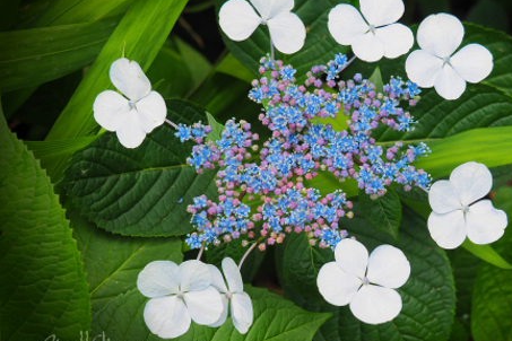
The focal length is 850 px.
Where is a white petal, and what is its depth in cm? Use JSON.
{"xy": [375, 304], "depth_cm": 31.3}
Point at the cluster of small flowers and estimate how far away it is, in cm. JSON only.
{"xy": [339, 104], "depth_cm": 32.8}
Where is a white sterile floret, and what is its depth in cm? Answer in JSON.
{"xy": [365, 280], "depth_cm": 31.4}
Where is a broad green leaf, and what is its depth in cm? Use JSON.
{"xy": [135, 44], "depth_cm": 35.4}
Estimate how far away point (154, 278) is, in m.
0.312
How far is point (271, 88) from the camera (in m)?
0.322
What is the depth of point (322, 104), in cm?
32.3
